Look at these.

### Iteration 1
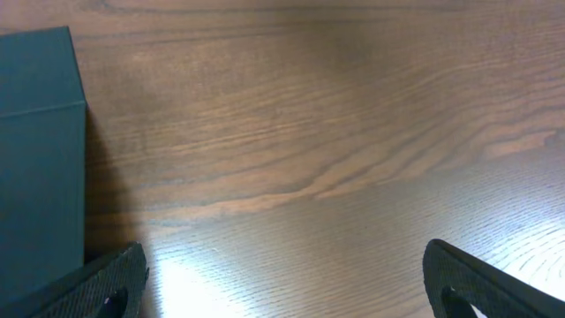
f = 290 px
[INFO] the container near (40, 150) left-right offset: 22.2 centimetres to the left

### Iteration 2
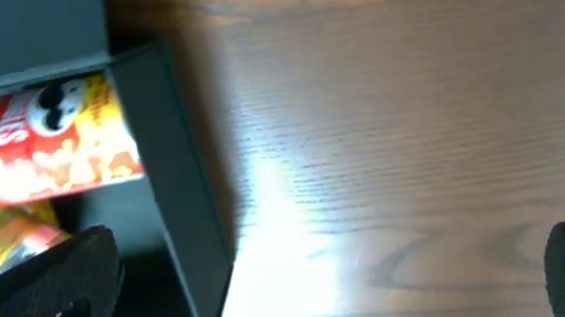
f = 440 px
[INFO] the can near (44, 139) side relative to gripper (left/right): Left
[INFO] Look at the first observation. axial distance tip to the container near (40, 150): 16.7 centimetres
